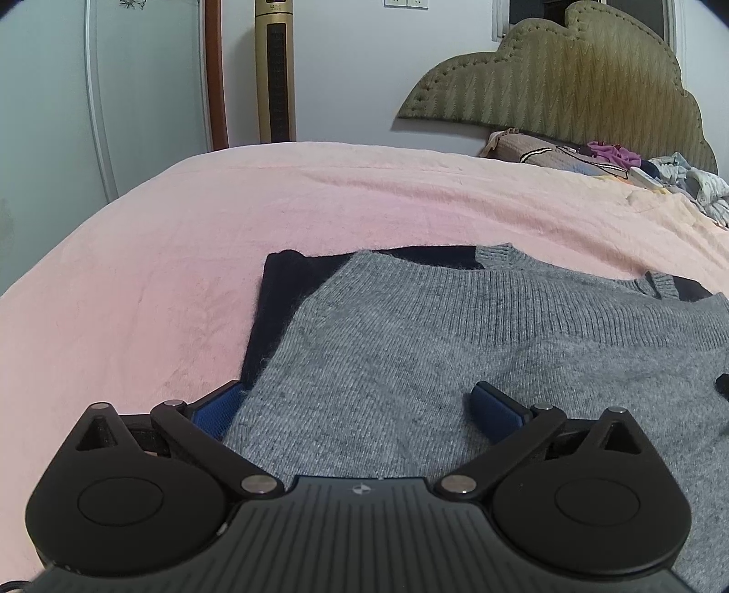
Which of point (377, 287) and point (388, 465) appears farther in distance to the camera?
point (377, 287)

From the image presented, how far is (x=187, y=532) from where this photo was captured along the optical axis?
0.146 feet

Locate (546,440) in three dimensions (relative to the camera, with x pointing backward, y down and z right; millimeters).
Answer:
(-73, 34, 48)

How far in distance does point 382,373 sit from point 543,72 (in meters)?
1.477

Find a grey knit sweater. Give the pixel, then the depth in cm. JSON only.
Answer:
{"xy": [455, 346], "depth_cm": 16.0}

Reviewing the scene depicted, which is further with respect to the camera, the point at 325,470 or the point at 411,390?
the point at 411,390

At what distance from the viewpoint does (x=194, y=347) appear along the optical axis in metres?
0.176

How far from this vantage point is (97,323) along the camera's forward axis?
18.1 cm

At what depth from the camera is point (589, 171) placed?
28.78 inches

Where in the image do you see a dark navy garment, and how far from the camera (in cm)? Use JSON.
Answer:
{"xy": [291, 292], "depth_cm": 18.2}

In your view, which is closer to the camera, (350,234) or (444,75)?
(350,234)

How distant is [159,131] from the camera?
0.813 meters

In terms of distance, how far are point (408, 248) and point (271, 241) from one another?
0.363 feet

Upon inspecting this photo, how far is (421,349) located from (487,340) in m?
0.037

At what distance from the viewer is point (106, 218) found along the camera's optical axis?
12.56 inches

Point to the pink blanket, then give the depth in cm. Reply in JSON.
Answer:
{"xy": [182, 255], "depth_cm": 25.0}

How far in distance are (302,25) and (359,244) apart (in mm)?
1246

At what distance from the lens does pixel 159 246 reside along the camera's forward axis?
263 millimetres

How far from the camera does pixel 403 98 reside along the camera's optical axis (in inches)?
44.62

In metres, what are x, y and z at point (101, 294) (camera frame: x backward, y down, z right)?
(-0.205, -0.009, -0.196)
